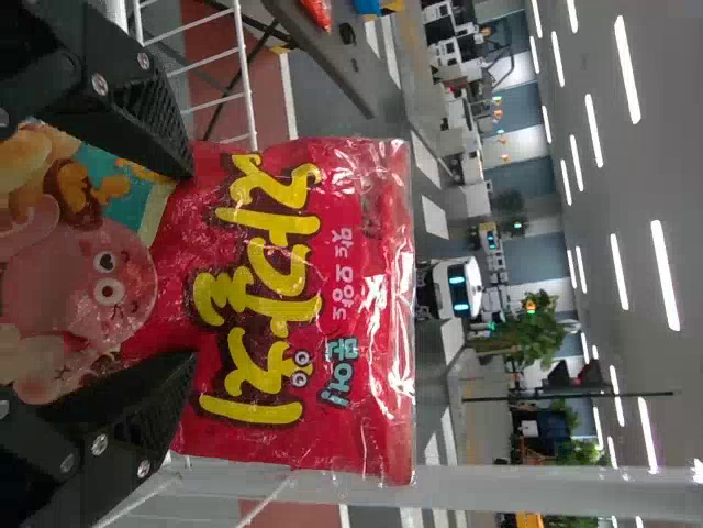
Report the depth value at the spot at (325, 426). [centimetres] Round it.

Approximately 18 cm.

Camera-to-spot at (410, 287) range? [centimetres] Round it.

Approximately 21 cm.

Identify whichever of the red bag seen at (275, 298) and the spot at (149, 122) lies farther from the camera.

The red bag seen at (275, 298).

Is it more than 8 cm from the camera to the spot at (7, 332)?

Yes.

depth of the spot at (438, 385)
[centimetres] Round it.

Approximately 508 cm.

Please tell me the depth of the spot at (25, 371) as seen from the camera. [centimetres] Round it.

Approximately 15 cm.

Where along the depth axis is the spot at (107, 182), counting from the camera? [centimetres] Round it.

Approximately 17 cm.

